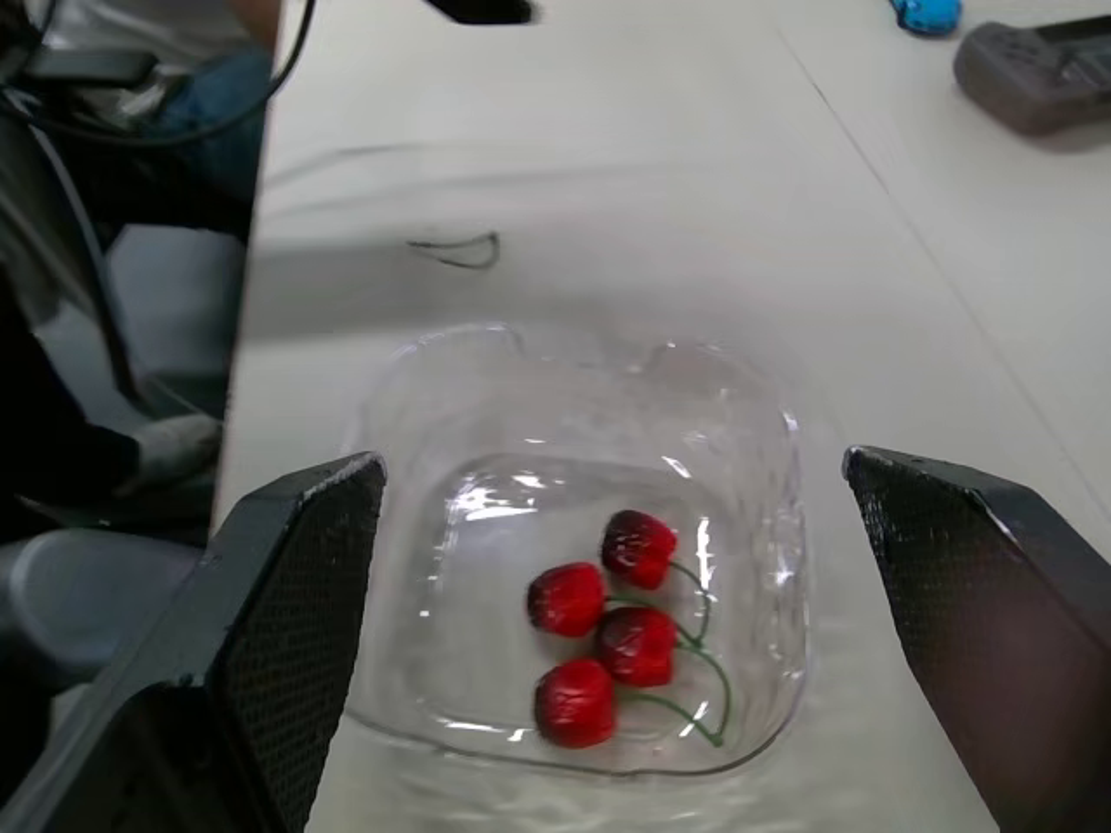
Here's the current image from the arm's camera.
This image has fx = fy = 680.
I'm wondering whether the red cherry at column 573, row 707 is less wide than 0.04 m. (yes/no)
yes

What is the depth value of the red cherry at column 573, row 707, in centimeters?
about 23.0 cm

